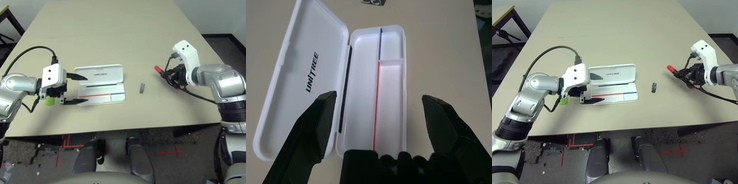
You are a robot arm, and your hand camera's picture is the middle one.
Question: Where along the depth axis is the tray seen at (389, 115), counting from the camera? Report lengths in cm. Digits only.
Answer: 19.4

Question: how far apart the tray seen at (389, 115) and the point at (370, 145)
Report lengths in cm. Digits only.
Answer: 4.4

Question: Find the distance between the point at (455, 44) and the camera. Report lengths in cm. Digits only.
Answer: 20.9

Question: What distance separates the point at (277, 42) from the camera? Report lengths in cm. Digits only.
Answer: 30.7

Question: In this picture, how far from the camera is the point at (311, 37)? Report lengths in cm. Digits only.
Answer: 19.1

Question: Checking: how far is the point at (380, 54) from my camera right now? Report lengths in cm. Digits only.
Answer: 23.2

